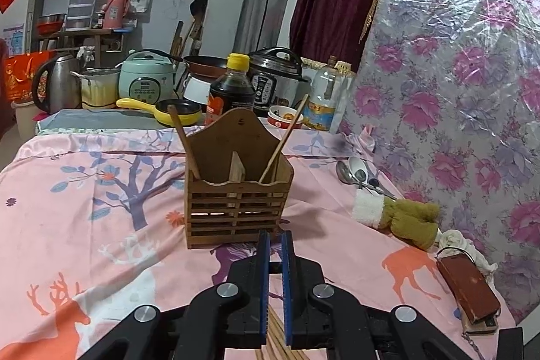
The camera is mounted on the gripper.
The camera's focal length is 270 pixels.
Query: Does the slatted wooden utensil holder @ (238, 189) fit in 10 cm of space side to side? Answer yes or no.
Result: no
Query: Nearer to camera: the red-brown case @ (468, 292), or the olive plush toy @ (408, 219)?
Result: The red-brown case, I think.
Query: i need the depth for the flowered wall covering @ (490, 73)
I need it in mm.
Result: About 423 mm.
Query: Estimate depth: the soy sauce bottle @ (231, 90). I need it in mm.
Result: Approximately 381 mm.
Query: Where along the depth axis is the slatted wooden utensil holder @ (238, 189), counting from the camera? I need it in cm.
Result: Maybe 35.1 cm.
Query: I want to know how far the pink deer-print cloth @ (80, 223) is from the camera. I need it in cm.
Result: Close to 33.5 cm.
